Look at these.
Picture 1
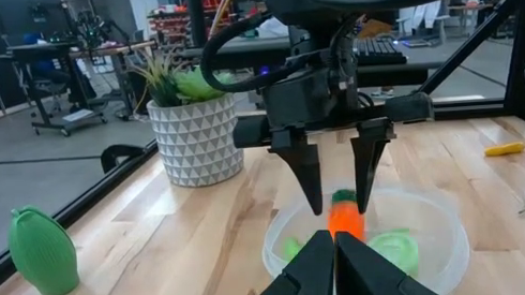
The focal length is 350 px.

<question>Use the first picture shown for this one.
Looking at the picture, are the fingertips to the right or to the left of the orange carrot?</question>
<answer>left</answer>
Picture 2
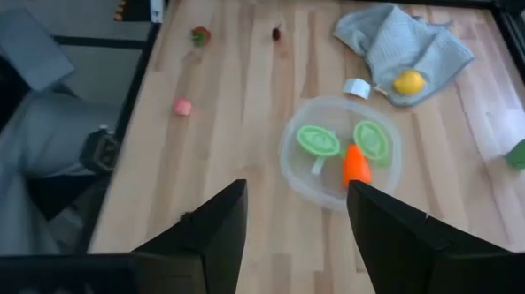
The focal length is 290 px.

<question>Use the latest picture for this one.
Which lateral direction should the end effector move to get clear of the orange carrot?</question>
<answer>left</answer>
